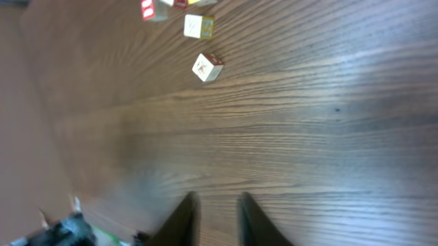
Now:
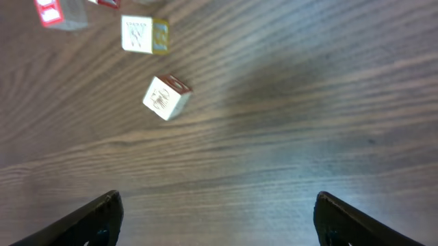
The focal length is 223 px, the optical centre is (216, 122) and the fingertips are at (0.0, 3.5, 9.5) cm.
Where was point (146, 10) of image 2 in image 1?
[201, 10]
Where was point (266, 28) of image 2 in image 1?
[273, 25]
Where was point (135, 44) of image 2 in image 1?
[191, 32]
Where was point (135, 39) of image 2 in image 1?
[191, 29]
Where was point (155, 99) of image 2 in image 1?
[199, 67]
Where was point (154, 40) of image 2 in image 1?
[202, 30]
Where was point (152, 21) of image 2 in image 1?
[202, 18]
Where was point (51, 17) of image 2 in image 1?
[148, 14]
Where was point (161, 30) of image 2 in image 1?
[208, 23]
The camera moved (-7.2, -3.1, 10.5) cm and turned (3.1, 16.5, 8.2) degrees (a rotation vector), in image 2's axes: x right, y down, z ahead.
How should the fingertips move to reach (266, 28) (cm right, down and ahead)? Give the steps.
Same point in image 1: (273, 25)
Lens distortion: small
With the camera's turn undone = (273, 25) rotated by (-3.1, -16.5, -8.2) degrees = (194, 39)
Parallax in x = 194 - 266 = -72 px
Pixels from centre = 194 - 216 = -22 px
Depth = (focal length · move right - pixels from centre · move ahead) / parallax = (223 · (-7.2) - (-22) · 10.5) / (-72) = (-1605.6 - (-231)) / (-72) = -1374.6 / (-72) = 19.1 cm
Right of the camera = (x - centre x) · depth / focal length = (266 - 216) · 19.1 / 223 = 4.3 cm
Down from the camera = (y - centre y) · depth / focal length = (28 - 122) · 19.1 / 223 = -8.1 cm
From the fingertips = (right, down, depth) - fingertips = (4.3, -8.1, 19.1) - (0.0, 3.5, 9.5) = (4.3, -11.6, 9.6) cm
Between the fingers? no
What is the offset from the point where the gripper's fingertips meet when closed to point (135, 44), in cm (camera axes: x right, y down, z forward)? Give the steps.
Same point in image 1: (191, 32)
Lens distortion: small
With the camera's turn undone = (191, 32) rotated by (-3.1, -16.5, -8.2) degrees = (110, 48)
Parallax in x = 110 - 135 = -25 px
Pixels from centre = 110 - 216 = -106 px
Depth = (focal length · move right - pixels from centre · move ahead) / parallax = (223 · (-7.2) - (-106) · 10.5) / (-25) = (-1605.6 - (-1113)) / (-25) = -492.6 / (-25) = 19.7 cm
Right of the camera = (x - centre x) · depth / focal length = (135 - 216) · 19.7 / 223 = -7.2 cm
Down from the camera = (y - centre y) · depth / focal length = (44 - 122) · 19.7 / 223 = -6.9 cm
From the fingertips = (right, down, depth) - fingertips = (-7.2, -6.9, 19.7) - (0.0, 3.5, 9.5) = (-7.2, -10.4, 10.2) cm
Between the fingers? no
